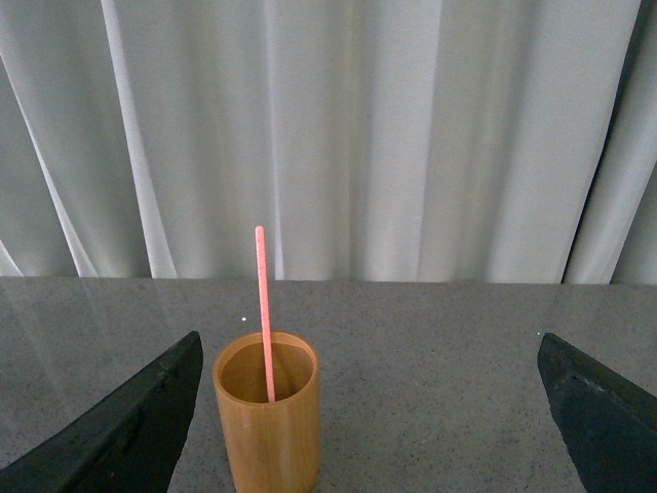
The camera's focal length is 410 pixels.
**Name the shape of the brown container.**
Round, like an open cylinder

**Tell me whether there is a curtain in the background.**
Yes, a pale grey curtain hangs across the background.

**what depth is the holder at column 265, row 431 at
Report lengths in inches. A rough figure will do.**
11 inches

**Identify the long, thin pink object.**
A stick, like a chopstick or straw

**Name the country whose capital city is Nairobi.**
Nairobi is the capital of Kenya.

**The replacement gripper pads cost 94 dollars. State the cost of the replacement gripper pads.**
The replacement gripper pads cost 94 dollars.

